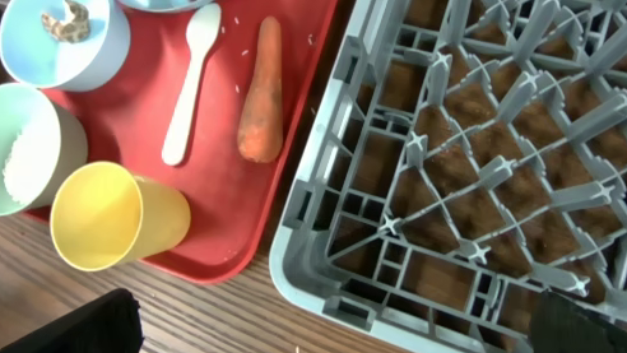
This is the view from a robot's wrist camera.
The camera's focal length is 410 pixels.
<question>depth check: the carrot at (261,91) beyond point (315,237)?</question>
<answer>yes</answer>
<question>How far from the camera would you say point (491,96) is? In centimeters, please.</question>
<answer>31.0</answer>
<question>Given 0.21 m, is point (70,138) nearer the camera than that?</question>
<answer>no</answer>
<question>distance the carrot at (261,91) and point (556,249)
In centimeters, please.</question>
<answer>25.7</answer>
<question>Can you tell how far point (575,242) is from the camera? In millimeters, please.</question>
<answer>294</answer>
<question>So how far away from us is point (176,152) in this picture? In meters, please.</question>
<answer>0.377</answer>
